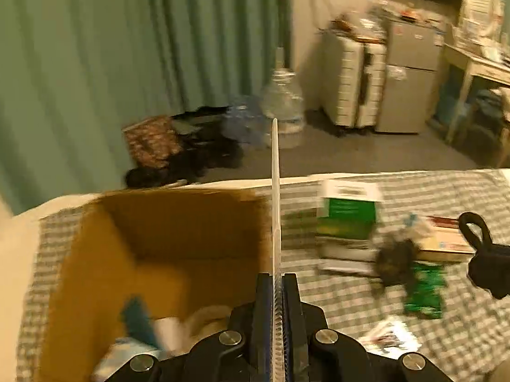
<question>What's the box seen at (347, 209)'s width, in mm? Answer in a sentence.</question>
<answer>The box seen at (347, 209) is approximately 84 millimeters in width.</answer>
<question>Find the depth of the box seen at (347, 209). Use mm. Answer in a sentence.</question>
<answer>The distance from the camera to the box seen at (347, 209) is 391 millimeters.</answer>
